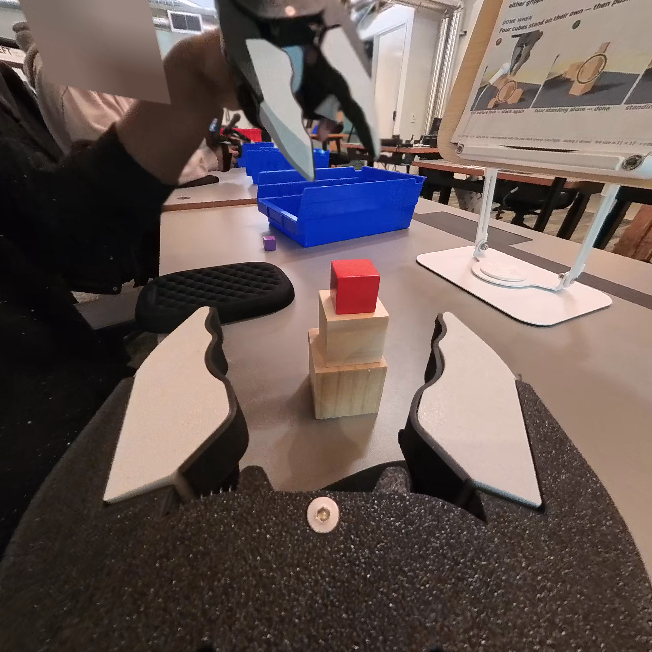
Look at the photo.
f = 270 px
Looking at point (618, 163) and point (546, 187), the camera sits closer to point (618, 163).
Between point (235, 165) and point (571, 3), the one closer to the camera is point (571, 3).
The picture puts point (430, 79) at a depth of 4.95 metres.
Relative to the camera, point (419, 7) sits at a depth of 4.30 metres.
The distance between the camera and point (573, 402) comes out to 0.23 metres.
